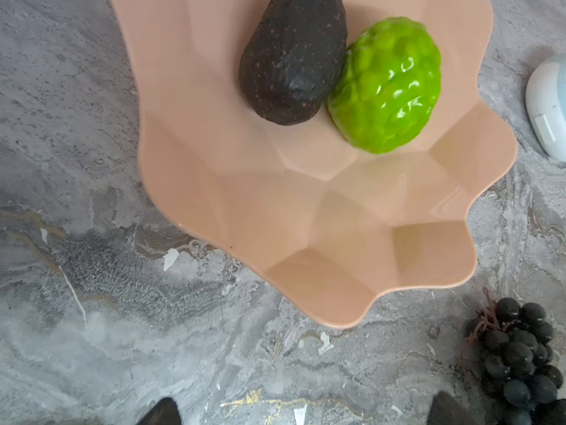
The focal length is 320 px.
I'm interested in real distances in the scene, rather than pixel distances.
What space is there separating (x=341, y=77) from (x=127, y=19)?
116mm

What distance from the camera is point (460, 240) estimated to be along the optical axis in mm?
204

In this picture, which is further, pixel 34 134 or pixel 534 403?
pixel 534 403

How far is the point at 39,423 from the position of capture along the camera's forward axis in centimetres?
16.5

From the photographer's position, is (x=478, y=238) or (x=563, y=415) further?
(x=478, y=238)

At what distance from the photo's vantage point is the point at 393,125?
20.0cm

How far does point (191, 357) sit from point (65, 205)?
0.345ft

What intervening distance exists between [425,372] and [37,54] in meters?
0.329

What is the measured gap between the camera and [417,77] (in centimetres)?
18.4

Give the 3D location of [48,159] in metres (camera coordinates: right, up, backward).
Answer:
(-0.123, 0.026, -0.181)

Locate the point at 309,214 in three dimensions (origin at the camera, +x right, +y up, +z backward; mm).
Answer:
(18, -2, -213)

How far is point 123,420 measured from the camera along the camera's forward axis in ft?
0.582

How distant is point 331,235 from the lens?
20.9 cm

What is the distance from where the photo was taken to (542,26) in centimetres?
37.2

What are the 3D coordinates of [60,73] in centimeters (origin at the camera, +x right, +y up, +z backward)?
(-12.0, 7.0, -18.8)

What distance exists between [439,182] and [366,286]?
0.103 m

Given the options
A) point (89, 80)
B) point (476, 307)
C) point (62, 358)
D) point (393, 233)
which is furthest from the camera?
point (476, 307)

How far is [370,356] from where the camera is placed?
237mm

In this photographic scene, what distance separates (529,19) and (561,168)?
0.166 metres

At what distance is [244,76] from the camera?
7.61 inches

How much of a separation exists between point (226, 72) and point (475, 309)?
0.281 m

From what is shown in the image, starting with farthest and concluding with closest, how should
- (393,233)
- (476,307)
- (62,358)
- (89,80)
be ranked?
(476,307) → (393,233) → (89,80) → (62,358)
